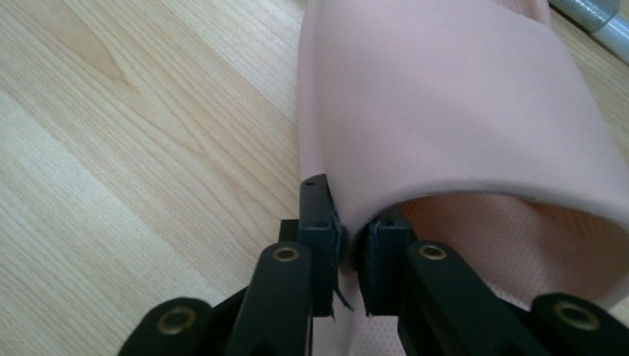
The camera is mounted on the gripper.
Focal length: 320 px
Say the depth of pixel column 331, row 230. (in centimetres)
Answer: 7 cm
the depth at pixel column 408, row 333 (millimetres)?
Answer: 68 mm
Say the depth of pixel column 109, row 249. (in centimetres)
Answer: 13 cm
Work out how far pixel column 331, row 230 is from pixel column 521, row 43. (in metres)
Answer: 0.06 m
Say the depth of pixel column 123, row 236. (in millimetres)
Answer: 135 mm
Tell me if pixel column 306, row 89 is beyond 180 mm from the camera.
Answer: No
